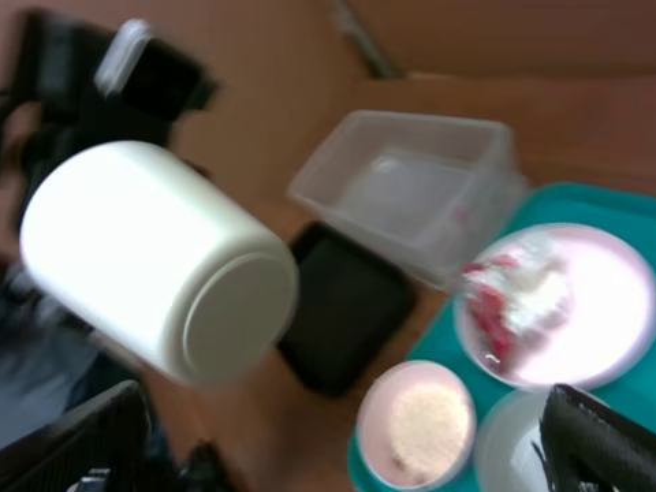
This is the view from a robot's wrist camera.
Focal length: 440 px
The raised cup at pixel x=156, y=260 or the wrapper at pixel x=495, y=317, farther from camera?
wrapper
The black tray at pixel x=340, y=308 is how far from the camera in mm? Just the number.
638
Looking at this photo, what's the depth of pixel x=77, y=420 in mm? Just the number.
75
Which one is deeper in the image, pixel x=394, y=94 or the tub at pixel x=409, y=178?
pixel x=394, y=94
Along the camera's depth axis, how much farther is pixel x=364, y=369 than pixel x=29, y=451 in mm? Just the number.
485
